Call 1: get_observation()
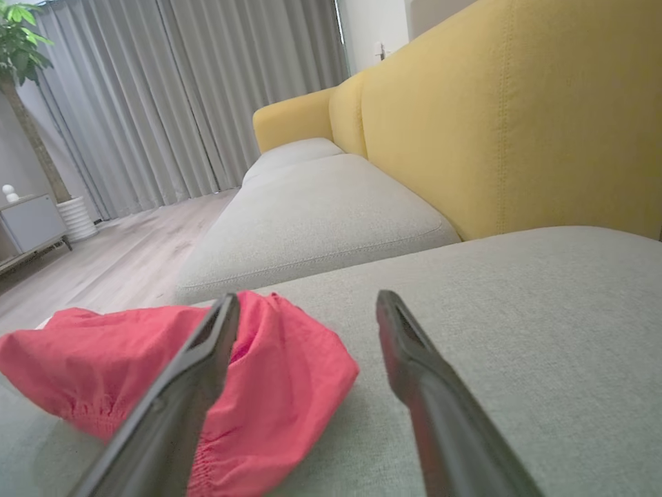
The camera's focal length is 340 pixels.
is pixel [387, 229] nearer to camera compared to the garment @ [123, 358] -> no
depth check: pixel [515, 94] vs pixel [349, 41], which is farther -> pixel [349, 41]
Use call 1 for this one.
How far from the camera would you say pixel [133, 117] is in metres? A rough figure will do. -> 3.31
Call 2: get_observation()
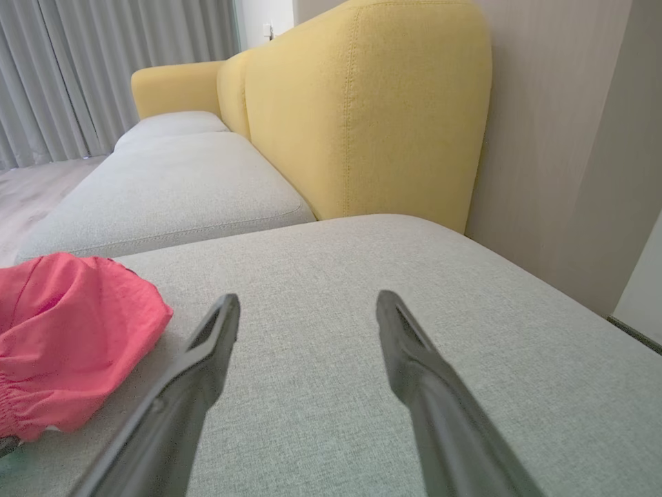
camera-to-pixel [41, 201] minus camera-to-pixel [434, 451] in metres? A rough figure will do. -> 1.85
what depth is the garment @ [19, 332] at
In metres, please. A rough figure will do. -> 0.17
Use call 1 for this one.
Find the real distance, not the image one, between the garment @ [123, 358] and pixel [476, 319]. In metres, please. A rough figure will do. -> 0.26
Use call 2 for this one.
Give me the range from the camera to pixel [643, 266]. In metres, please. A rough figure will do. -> 0.70
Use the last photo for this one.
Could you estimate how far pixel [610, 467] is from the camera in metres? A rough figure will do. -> 0.19
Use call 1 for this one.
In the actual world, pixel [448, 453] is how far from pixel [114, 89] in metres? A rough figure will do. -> 4.11
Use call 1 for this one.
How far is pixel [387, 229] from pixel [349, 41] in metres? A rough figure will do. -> 2.92
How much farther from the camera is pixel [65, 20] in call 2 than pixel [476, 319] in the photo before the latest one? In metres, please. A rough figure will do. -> 2.39
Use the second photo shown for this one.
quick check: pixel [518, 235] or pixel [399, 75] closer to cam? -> pixel [399, 75]
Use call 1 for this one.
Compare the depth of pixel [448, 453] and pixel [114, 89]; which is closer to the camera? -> pixel [448, 453]
